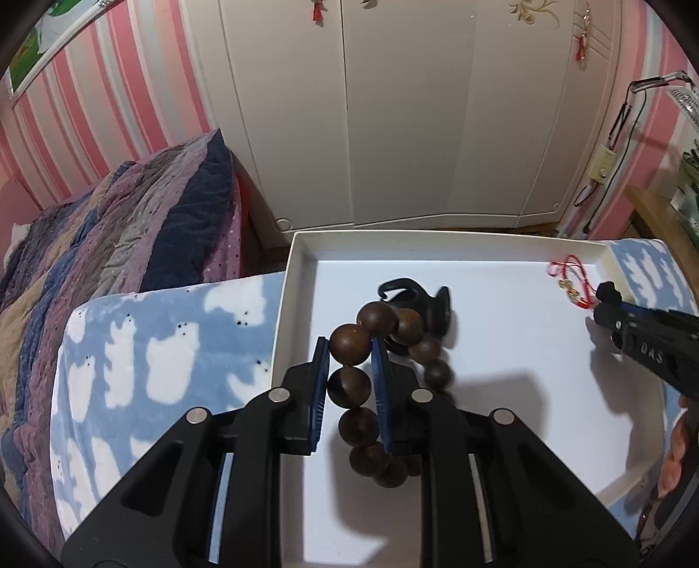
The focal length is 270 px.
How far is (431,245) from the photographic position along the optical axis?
212 millimetres

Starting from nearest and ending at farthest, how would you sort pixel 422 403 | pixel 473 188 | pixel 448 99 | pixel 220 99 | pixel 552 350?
pixel 422 403, pixel 552 350, pixel 220 99, pixel 448 99, pixel 473 188

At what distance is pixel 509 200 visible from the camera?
1.040 meters

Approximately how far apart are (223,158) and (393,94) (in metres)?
0.565

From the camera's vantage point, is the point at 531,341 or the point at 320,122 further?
the point at 320,122

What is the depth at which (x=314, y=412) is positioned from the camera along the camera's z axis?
0.073 meters

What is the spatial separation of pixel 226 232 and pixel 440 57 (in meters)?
0.819

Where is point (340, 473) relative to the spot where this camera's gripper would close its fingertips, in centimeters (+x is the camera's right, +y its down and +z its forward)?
(-0.5, 8.7, 0.7)

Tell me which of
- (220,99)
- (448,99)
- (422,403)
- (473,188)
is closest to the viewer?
(422,403)

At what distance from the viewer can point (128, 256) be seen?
1.830 feet

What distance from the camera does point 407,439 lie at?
0.062 metres

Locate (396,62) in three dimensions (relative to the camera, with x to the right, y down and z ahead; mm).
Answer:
(138, -625, 585)

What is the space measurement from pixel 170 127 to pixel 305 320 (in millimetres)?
1592

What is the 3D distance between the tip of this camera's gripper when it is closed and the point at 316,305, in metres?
0.080

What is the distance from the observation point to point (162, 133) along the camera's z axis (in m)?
1.109

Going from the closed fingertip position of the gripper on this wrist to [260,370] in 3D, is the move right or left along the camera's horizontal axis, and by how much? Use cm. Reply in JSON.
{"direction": "left", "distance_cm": 6.3}

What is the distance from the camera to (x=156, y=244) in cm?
53.6

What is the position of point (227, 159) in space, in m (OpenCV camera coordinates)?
(-0.384, -0.376, 0.731)

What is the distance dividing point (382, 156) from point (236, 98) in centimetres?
52.4

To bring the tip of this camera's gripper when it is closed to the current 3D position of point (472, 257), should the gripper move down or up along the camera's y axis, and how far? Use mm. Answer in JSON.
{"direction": "up", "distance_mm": 54}

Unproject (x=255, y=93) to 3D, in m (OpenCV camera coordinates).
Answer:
(-0.275, -0.543, 0.621)

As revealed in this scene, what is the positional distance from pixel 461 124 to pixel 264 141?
661 mm

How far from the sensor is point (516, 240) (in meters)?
0.204

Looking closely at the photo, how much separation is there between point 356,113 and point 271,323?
757mm

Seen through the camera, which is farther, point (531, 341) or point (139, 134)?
point (139, 134)

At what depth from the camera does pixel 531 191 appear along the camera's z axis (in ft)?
3.267

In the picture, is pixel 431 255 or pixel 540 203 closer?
pixel 431 255
